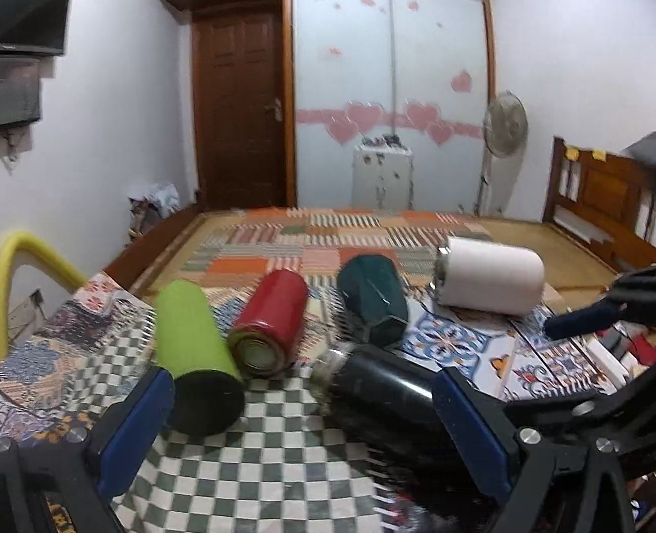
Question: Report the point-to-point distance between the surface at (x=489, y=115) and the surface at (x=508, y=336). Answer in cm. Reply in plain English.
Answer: ~168.5 centimeters

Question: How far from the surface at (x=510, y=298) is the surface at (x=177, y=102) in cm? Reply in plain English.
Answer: Looks like 290.2 centimeters.

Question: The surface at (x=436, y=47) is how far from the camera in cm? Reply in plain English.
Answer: Roughly 174.7 centimeters from the viewpoint.

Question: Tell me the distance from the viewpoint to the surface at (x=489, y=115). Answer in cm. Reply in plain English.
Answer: About 148.0 centimeters.

